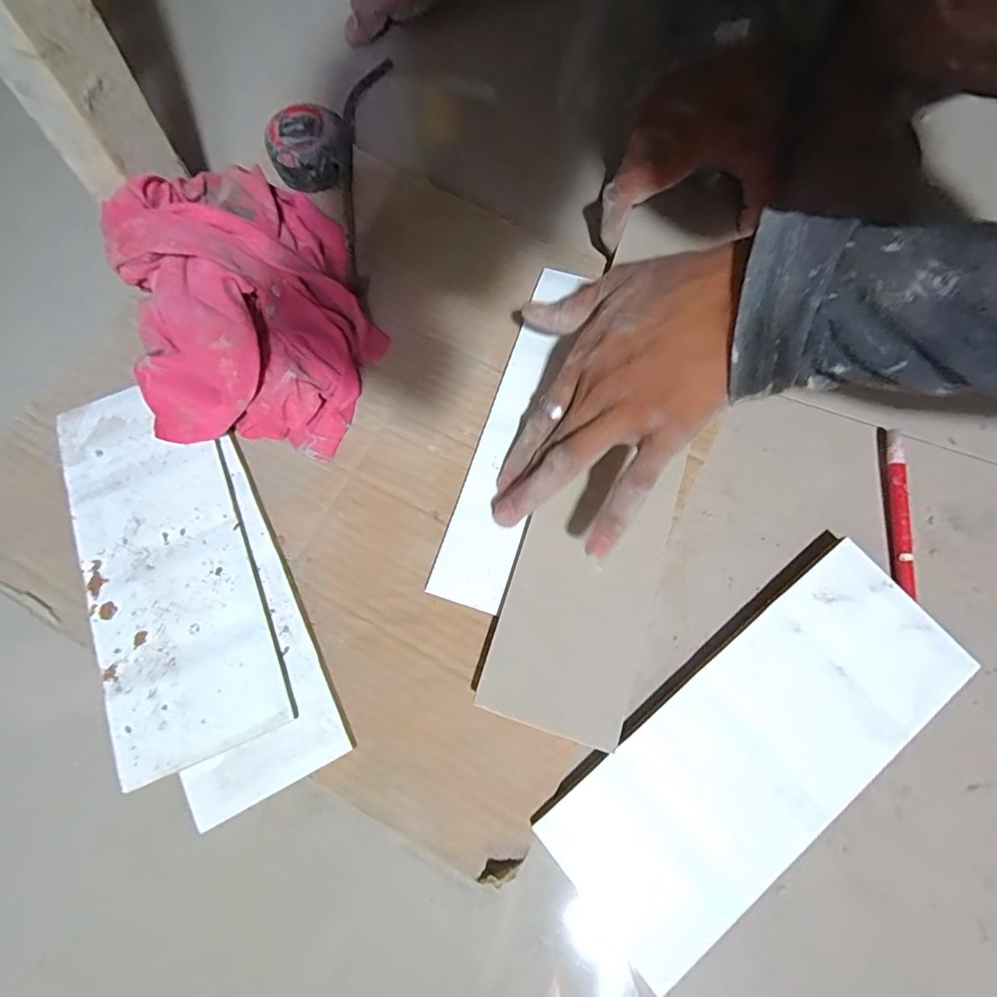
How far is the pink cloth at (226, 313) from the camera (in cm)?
34.1
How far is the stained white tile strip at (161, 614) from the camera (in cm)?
32.5
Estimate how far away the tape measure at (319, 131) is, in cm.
43.7
